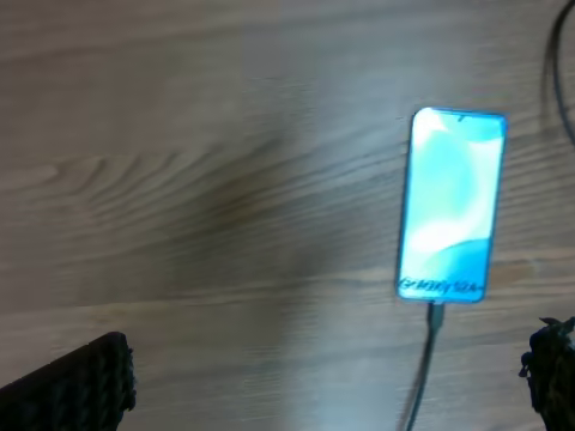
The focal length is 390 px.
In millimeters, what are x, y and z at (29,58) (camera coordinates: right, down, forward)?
(-205, -126, 326)

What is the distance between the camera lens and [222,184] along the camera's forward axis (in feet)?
1.078

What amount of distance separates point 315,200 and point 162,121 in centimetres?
14.0

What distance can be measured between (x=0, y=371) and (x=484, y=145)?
45.8 cm

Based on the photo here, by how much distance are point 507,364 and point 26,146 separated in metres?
0.453

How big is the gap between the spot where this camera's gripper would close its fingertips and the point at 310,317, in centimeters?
25.0

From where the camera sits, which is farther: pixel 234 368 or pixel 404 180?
pixel 234 368

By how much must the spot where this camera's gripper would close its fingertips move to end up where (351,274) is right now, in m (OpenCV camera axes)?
(0.048, 0.017, 0.236)

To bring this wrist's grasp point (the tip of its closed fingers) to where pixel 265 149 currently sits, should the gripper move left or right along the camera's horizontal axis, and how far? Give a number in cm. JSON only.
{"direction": "left", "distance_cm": 2.4}

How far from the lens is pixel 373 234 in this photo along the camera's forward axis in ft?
1.069

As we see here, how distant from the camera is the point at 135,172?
1.088 feet

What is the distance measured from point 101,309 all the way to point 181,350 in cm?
7.7

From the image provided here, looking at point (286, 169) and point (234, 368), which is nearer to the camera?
point (286, 169)

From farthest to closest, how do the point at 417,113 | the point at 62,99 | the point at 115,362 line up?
the point at 62,99
the point at 417,113
the point at 115,362

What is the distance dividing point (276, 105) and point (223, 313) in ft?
0.593

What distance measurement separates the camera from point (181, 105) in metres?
0.323

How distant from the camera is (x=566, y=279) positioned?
0.320 m

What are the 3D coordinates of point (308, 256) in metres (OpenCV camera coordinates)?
(0.019, 0.035, 0.332)

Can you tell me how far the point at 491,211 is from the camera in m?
0.309

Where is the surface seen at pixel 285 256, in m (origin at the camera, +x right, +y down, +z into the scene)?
(-0.001, 0.035, 0.333)

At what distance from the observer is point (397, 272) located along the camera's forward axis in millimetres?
327

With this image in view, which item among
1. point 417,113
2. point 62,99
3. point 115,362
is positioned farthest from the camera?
point 62,99

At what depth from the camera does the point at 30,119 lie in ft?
1.088

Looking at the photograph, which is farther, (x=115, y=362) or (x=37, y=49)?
(x=37, y=49)

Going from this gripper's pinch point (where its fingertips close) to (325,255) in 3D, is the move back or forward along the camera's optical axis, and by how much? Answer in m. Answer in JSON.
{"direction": "forward", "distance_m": 0.236}

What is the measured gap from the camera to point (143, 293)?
0.344 meters

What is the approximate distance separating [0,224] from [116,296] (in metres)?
0.112
